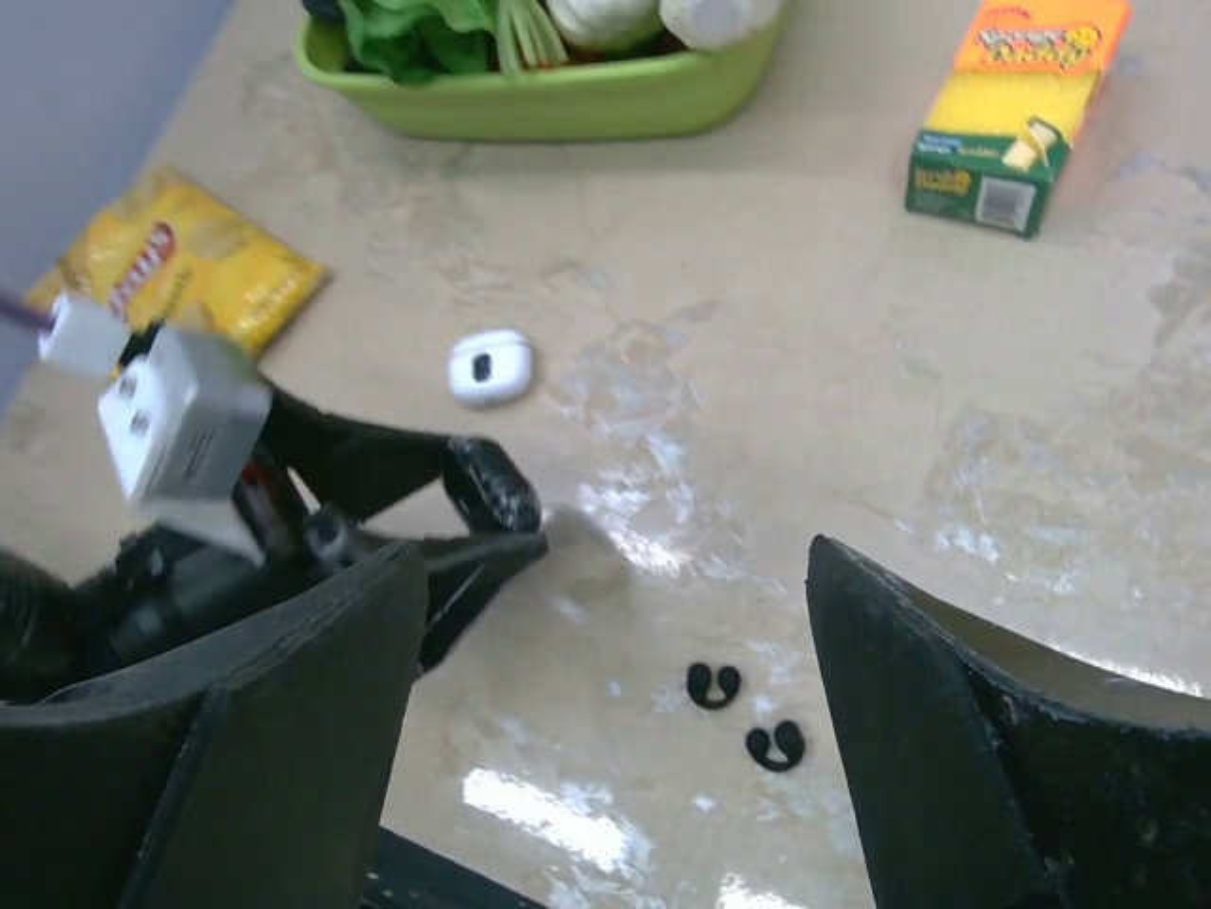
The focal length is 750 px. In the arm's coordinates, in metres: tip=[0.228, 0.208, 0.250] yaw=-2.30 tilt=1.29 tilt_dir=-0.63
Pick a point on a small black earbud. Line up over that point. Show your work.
Small black earbud: pixel (701, 677)
Spot straight below the gripper: (772, 688)
Offset right in the image ~ -0.034 m
Offset up in the image ~ 0.006 m
Image right, in the arm's axes = (cos(yaw), sin(yaw)) = (cos(-2.30), sin(-2.30)) = (-0.666, -0.746)
Image up, in the arm's axes = (-sin(yaw), cos(yaw)) = (0.746, -0.666)
Move = offset right * image right + offset up * image up = -0.034 * (-0.666, -0.746) + 0.006 * (0.746, -0.666) = (0.027, 0.021) m
Target = tip + move = (0.228, 0.208) + (0.027, 0.021) = (0.255, 0.229) m
Distance to move = sqrt(0.027**2 + 0.021**2) = 0.034 m
Lined up already (within 0.02 m)? 0.034 >= 0.02, so no
